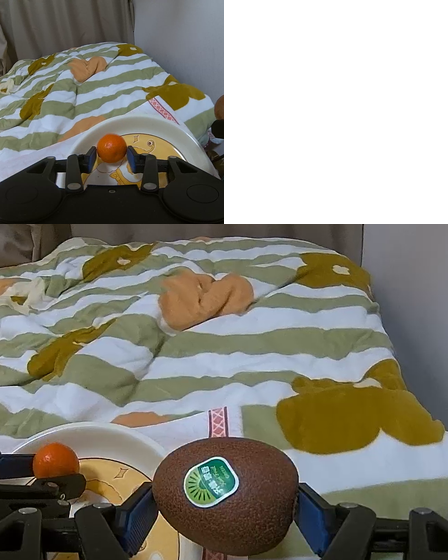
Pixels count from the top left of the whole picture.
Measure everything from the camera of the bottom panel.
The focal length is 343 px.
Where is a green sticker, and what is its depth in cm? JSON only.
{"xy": [212, 482], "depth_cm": 11.5}
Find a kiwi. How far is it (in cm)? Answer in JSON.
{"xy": [255, 508], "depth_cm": 11.1}
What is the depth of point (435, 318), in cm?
67.1
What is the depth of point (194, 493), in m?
0.114
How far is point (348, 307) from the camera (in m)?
0.692
